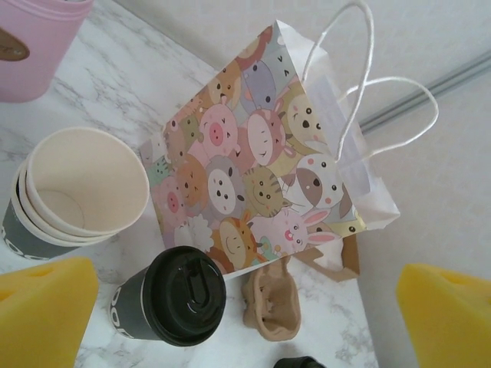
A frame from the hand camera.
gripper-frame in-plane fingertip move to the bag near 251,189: right by 0.2 cm, then down by 8.3 cm
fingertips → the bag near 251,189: 20.9 cm
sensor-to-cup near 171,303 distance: 24.9 cm
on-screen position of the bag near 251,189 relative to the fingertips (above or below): above
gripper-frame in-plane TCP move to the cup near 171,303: left by 6.4 cm, then down by 13.8 cm
